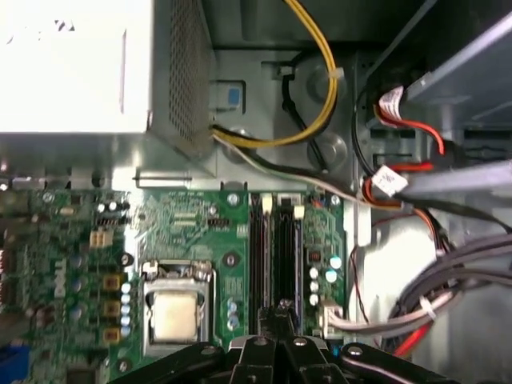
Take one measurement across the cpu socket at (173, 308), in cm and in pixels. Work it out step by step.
Actual size ≈ 4.9 cm
Opposite edges: (143, 308), (214, 308)
Size in the image = 214 - 143 = 71 px
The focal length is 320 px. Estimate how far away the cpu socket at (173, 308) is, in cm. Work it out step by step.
Depth = focal length * actual size / size in the image = 320 * 4.9 / 71 = 22.1 cm
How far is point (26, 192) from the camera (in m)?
0.23
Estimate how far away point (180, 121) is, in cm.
12.1
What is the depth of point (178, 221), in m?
0.23
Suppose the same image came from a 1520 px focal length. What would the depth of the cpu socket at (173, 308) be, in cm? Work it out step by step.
Depth = focal length * actual size / size in the image = 1520 * 4.9 / 71 = 104.9 cm
